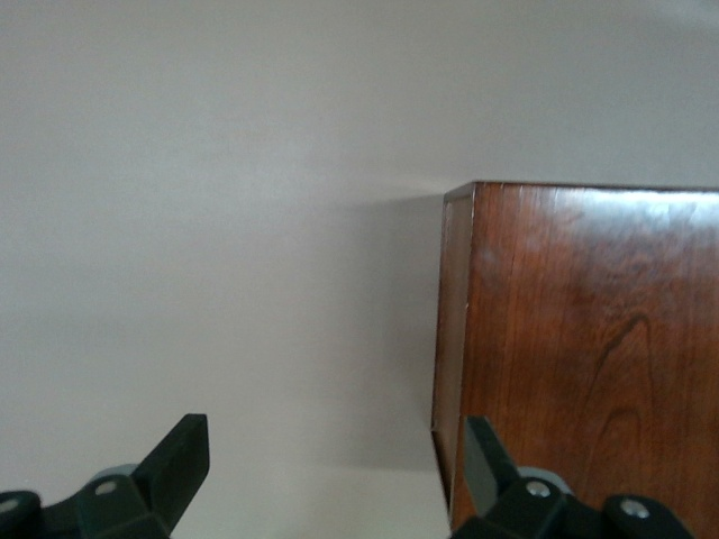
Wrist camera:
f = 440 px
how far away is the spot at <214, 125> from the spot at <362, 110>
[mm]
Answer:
207mm
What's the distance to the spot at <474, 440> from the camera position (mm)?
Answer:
134mm
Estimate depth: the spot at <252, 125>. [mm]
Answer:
598mm
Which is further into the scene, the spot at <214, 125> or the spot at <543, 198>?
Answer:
the spot at <214, 125>
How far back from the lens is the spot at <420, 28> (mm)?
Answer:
569mm
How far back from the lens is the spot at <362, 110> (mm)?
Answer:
586mm
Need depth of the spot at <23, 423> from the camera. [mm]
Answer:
673mm
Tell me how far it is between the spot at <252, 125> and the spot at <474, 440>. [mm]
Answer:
562mm
